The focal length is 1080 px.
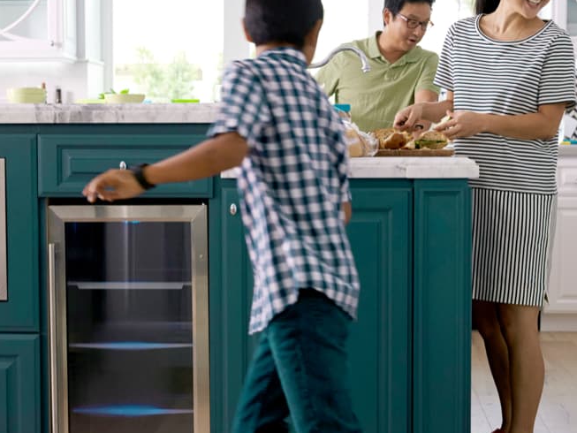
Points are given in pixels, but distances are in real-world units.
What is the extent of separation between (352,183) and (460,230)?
29 cm

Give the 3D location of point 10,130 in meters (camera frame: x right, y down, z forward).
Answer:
(-0.71, -0.22, 2.75)

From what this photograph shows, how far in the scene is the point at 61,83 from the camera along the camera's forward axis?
5.61m

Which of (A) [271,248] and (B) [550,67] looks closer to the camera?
(A) [271,248]

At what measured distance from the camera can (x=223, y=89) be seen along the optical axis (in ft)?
6.02

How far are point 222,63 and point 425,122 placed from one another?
2.99 m

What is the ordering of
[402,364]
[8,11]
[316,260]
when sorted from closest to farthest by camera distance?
[316,260] < [402,364] < [8,11]

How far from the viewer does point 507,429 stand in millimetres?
3115

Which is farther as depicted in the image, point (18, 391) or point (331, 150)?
point (18, 391)

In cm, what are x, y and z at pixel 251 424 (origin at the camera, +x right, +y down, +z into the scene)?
(-7, 37, 193)

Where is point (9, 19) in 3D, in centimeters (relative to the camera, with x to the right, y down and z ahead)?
(-135, -95, 517)

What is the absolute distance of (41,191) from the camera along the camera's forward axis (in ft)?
9.02

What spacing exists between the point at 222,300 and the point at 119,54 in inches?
140

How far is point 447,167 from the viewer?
2639mm

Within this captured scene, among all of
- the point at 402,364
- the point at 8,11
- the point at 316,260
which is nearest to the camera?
the point at 316,260

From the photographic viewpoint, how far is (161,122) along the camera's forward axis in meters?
2.74

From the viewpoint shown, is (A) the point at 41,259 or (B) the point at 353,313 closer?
(B) the point at 353,313

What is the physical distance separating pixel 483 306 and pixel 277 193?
1.45 m

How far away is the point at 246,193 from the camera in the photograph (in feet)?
6.22

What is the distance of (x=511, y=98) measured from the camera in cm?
297

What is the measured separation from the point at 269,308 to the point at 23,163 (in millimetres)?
1154

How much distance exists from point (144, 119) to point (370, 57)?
130cm

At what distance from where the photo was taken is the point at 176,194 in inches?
107
